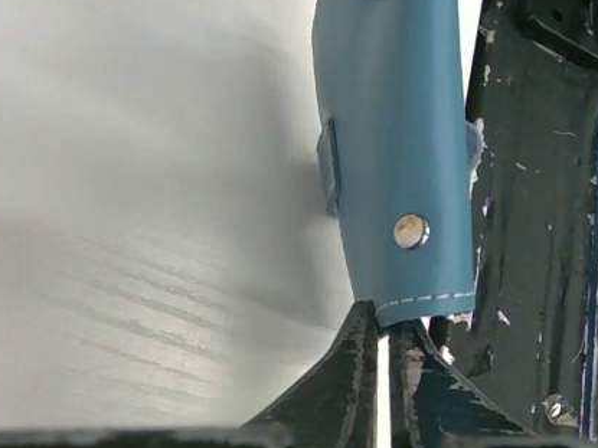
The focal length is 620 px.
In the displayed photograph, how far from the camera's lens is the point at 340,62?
14.5cm

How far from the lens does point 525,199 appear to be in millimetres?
227

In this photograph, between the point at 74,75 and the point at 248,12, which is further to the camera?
the point at 248,12

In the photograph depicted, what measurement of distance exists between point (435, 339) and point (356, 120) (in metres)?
0.093

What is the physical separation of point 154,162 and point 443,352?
0.345 ft

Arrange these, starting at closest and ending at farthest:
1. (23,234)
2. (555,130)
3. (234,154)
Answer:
1. (23,234)
2. (234,154)
3. (555,130)

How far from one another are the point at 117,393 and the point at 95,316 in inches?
0.82

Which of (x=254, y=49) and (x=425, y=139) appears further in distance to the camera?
(x=254, y=49)

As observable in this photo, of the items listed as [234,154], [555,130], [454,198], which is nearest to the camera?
[454,198]

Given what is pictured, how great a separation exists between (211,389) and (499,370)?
94mm

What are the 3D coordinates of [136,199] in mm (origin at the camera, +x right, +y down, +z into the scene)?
(-44, -7, 182)

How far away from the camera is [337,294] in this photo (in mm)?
192

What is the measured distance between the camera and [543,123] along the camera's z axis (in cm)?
24.4

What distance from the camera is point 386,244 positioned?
118mm

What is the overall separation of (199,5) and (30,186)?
80 mm

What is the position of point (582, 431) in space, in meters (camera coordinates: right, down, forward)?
(0.097, 0.071, 0.199)

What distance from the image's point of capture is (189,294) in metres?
0.178

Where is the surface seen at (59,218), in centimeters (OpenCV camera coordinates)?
(-6.2, -0.1, 17.4)

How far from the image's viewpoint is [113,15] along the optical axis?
7.84 inches

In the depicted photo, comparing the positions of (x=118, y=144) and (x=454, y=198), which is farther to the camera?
(x=118, y=144)

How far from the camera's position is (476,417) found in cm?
7.8

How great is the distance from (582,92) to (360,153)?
0.175m

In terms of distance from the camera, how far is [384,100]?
4.85 inches
